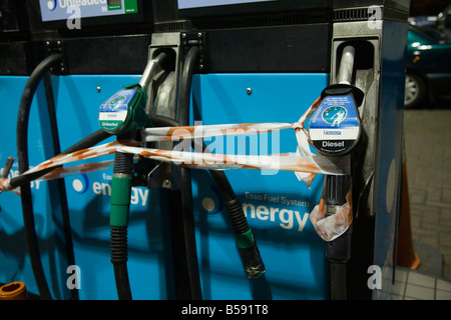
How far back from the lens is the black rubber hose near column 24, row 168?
roughly 1.74m

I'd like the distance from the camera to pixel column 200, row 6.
roughly 1.55m

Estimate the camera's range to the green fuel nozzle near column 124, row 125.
roughly 1.45m

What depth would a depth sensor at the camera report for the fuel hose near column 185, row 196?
roughly 1.51m

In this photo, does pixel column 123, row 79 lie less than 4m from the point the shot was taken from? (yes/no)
yes

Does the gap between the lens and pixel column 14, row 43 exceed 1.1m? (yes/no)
yes

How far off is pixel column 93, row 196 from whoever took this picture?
roughly 1.82m

